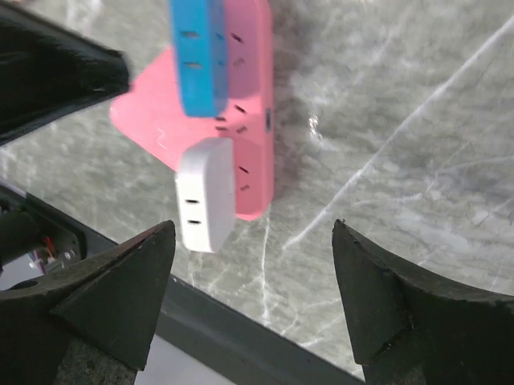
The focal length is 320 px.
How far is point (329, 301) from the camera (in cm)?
27.3
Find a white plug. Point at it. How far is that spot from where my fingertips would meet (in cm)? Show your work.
Where the fingertips would meet: at (251, 230), depth: about 14.9 cm
White plug: at (206, 184), depth: about 16.8 cm
Ahead = object depth - fingertip depth = 16.8 - 14.9 = 1.9 cm
Right of the fingertips: about -2.5 cm
Down from the fingertips: about -2.2 cm
Total distance = sqrt(ahead^2 + right^2 + down^2) = sqrt(1.9^2 + (-2.5)^2 + (-2.2)^2) = 3.8 cm
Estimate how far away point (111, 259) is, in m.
0.097
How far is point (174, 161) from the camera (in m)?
0.232
